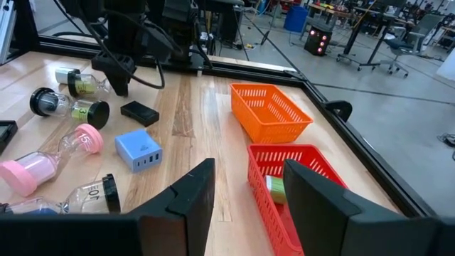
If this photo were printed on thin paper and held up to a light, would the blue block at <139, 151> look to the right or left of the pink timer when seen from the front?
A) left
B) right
B
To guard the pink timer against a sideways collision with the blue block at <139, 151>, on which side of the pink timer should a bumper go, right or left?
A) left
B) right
B
